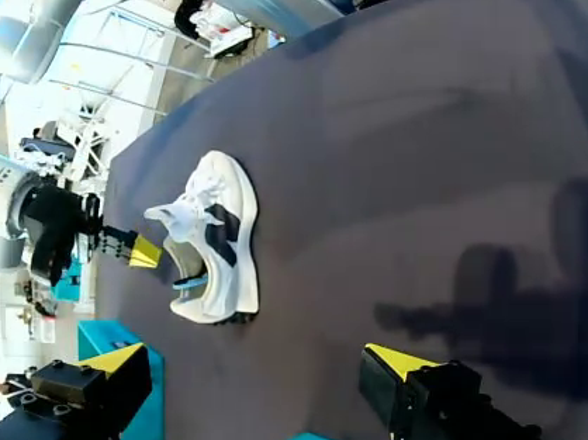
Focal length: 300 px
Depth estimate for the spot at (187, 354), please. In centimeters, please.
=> Its depth is about 53.1 centimeters.
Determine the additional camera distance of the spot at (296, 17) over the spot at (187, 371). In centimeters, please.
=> By about 20.0 centimeters.
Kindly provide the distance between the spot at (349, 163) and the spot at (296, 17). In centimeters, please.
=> approx 62.1 centimeters
